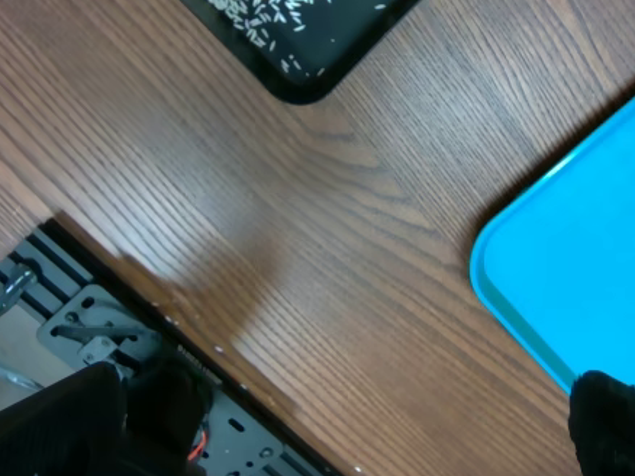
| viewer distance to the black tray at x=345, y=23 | 11.9 inches |
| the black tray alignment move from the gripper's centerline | 0.1 inches left, 2.1 inches up |
